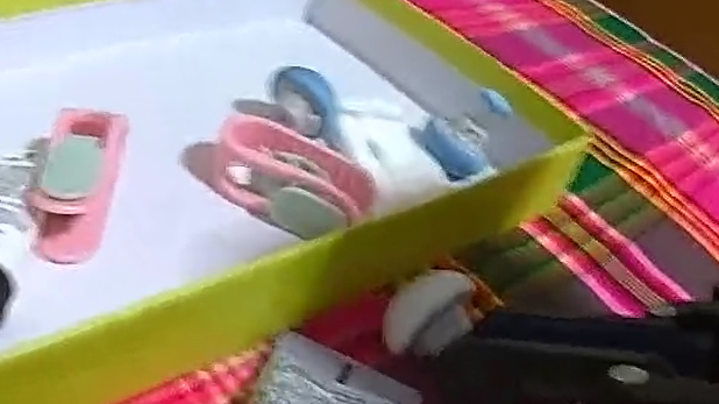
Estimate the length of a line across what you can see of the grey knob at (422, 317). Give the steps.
True size: about 2.8 cm
Edge pixels: (385, 344), (473, 283)
Apparent size = sqrt((473 - 385)^2 + (344 - 283)^2) = 107 px
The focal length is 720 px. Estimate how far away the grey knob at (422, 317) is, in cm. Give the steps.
Distance from the camera = focal length * true size / apparent size = 720 * 2.8 / 107 = 18.8 cm
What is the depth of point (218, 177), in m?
0.216
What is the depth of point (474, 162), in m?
0.238
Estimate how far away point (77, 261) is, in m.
0.187
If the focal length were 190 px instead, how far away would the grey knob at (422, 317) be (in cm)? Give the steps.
Distance from the camera = focal length * true size / apparent size = 190 * 2.8 / 107 = 5.0 cm
